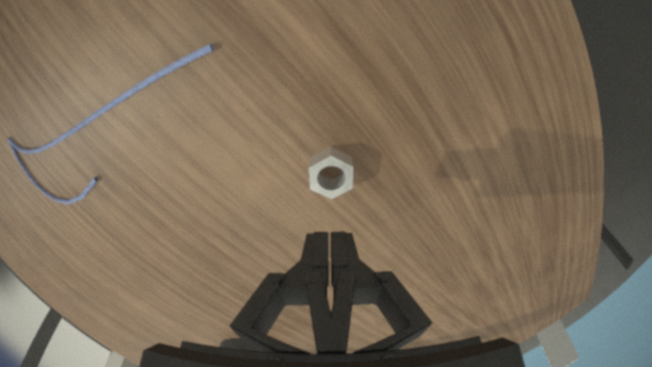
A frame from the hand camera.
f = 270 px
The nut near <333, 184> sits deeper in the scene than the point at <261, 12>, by 5 cm.
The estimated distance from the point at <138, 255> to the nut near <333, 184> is 21 cm.
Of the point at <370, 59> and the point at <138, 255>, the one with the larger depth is the point at <138, 255>.
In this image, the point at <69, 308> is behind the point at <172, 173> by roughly 15 cm.
